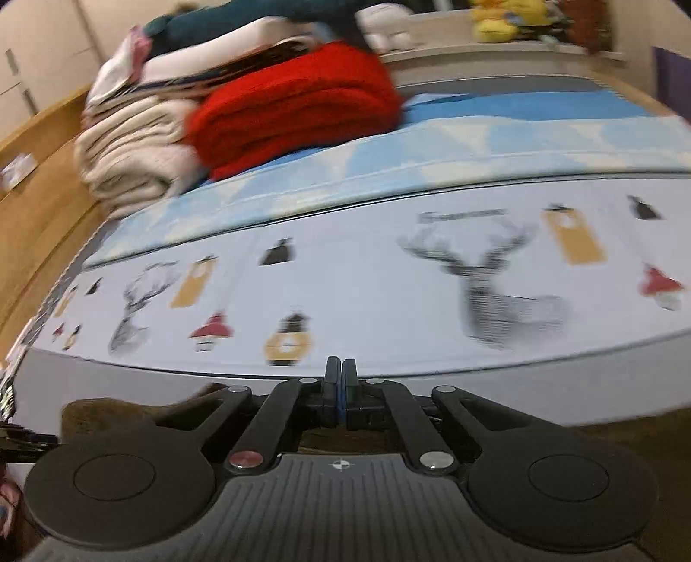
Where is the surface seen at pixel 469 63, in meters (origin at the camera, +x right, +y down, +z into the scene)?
(0.465, -0.831, 0.902)

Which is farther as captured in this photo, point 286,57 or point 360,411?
point 286,57

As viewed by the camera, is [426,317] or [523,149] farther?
[523,149]

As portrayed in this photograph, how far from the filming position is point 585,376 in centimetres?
23.5

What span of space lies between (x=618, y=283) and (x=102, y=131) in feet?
4.619

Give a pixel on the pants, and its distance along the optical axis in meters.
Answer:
(112, 410), 0.341 meters

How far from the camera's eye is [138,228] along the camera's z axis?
851mm

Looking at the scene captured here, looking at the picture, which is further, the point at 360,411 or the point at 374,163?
the point at 374,163

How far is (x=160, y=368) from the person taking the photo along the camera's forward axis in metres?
0.422

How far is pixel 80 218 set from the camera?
947mm

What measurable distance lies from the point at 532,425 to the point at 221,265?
0.564 metres

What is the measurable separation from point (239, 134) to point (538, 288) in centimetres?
77.8

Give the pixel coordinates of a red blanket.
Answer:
[298, 103]

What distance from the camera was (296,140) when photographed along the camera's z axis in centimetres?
76.4

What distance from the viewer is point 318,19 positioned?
0.666 m

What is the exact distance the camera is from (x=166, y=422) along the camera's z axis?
6.8cm

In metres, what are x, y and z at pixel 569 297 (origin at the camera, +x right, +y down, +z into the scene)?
(0.254, 0.008, 0.297)

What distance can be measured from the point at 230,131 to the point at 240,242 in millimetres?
380

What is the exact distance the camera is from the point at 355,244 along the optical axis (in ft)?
1.556
